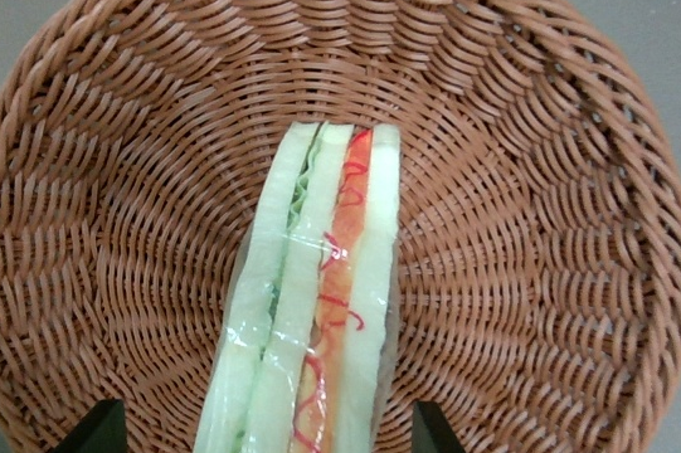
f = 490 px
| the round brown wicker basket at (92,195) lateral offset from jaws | Left: 9.1 cm |
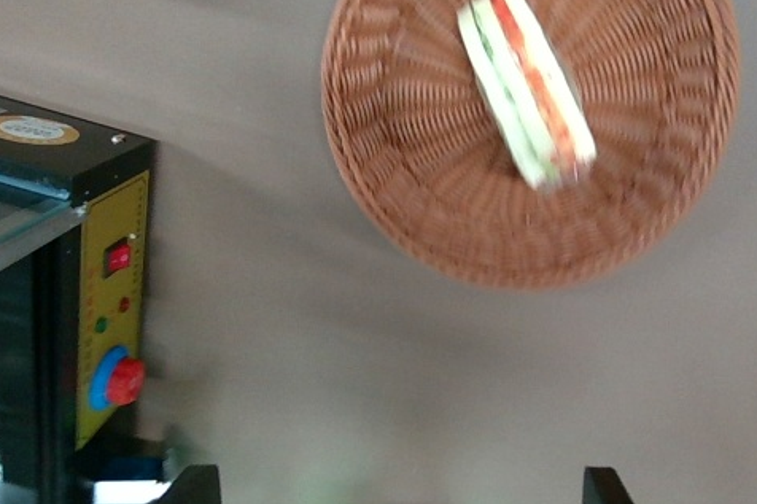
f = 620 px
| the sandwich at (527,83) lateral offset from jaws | Right: 6.1 cm |
